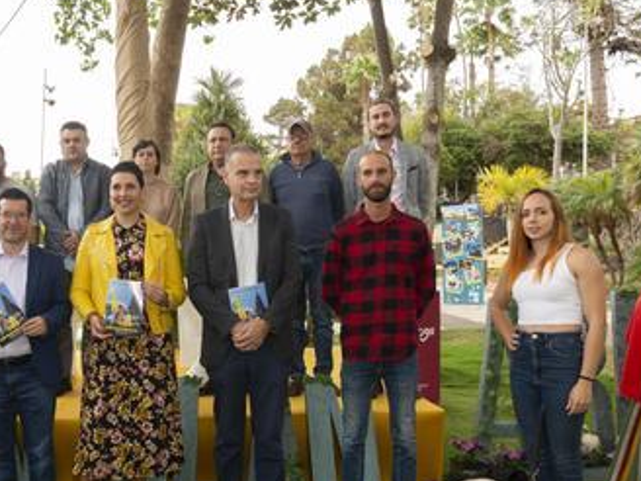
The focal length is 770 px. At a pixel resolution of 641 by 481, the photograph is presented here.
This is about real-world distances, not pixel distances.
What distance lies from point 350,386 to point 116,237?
4.66 ft

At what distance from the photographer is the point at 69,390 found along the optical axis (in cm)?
503

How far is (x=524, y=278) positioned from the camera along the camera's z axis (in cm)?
392

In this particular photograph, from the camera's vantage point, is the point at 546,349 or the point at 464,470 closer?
the point at 546,349

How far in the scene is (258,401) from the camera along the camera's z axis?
389cm

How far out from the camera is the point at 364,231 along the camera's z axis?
400 centimetres

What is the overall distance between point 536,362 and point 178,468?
1.81 meters

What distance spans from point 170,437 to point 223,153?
7.01 feet

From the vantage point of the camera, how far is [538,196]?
12.9 ft

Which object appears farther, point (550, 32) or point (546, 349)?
point (550, 32)

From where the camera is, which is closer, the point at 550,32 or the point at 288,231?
the point at 288,231

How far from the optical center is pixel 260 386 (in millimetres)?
3878

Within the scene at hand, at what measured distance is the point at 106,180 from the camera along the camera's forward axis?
531 centimetres

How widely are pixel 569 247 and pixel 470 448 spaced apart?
1.52 m

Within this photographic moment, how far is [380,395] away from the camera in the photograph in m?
4.81

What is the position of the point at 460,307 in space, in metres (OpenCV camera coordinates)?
(2.83, 1.46, 17.23)

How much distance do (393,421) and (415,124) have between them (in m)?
25.8

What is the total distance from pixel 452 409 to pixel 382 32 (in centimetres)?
332

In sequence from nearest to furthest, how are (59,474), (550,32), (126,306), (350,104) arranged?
(126,306) → (59,474) → (550,32) → (350,104)

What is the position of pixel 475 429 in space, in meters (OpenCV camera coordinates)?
(1.01, 1.29, 5.50)

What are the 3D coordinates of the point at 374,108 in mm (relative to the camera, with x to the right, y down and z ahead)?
(319, -883, 5396)

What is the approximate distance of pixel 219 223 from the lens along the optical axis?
396 cm

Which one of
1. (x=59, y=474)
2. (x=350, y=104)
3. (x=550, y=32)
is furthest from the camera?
(x=350, y=104)
